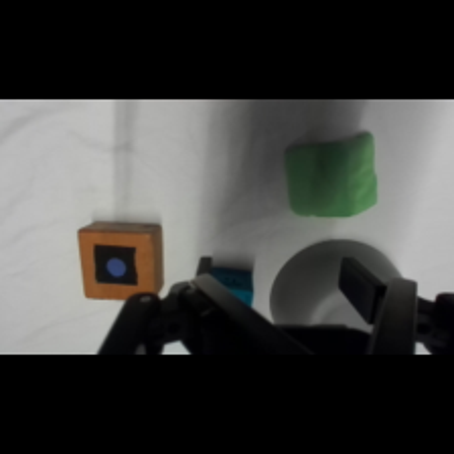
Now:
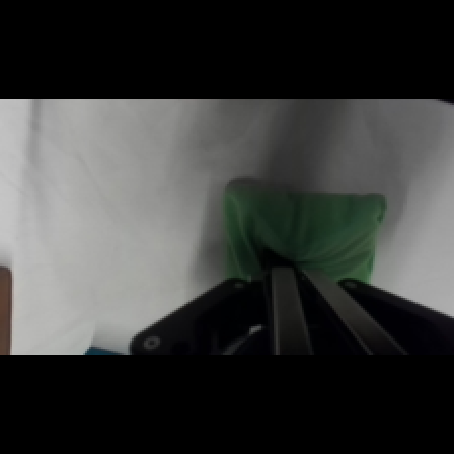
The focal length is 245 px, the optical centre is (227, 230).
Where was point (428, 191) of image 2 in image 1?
[399, 139]
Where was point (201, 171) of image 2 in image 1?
[264, 150]
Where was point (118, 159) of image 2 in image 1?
[216, 151]
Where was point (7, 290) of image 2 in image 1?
[161, 237]
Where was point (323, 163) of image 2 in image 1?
[333, 133]
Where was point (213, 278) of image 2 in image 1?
[277, 212]
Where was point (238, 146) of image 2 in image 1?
[283, 132]
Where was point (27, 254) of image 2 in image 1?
[170, 214]
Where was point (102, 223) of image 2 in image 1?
[210, 190]
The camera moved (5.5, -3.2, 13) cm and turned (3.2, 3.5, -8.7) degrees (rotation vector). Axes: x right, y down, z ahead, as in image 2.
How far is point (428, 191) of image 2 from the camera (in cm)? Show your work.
Match in image 1: (399, 139)
Lens distortion: small
With the camera's turn undone = (399, 139) rotated by (-3.2, -3.5, 8.7) degrees = (385, 182)
Shift in x = 385 - 428 = -43 px
Pixels from centre = 385 - 227 = 158 px
Depth = (focal length · move right - pixels from centre · move ahead) / shift = (245 · 5.5 - 158 · 13) / (-43) = (1347.5 - 2054) / (-43) = -706.5 / (-43) = 16.4 cm
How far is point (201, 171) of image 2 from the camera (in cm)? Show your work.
Match in image 1: (264, 150)
Lens distortion: small
With the camera's turn undone = (264, 150) rotated by (-3.2, -3.5, 8.7) degrees = (259, 171)
Shift in x = 259 - 201 = 58 px
Pixels from centre = 259 - 227 = 32 px
Depth = (focal length · move right - pixels from centre · move ahead) / shift = (245 · 5.5 - 32 · 13) / 58 = (1347.5 - 416) / 58 = 931.5 / 58 = 16.1 cm
